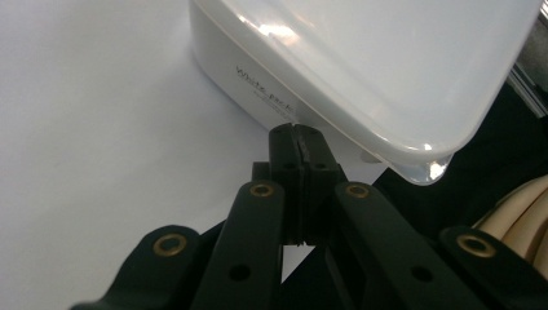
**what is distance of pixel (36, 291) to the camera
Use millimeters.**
104 millimeters

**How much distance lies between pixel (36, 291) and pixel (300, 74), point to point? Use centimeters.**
12 centimeters

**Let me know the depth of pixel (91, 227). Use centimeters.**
11 centimeters

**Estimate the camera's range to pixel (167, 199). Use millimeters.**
121 millimeters

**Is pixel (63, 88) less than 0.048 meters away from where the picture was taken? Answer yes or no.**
No

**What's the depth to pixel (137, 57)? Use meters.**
0.13 meters

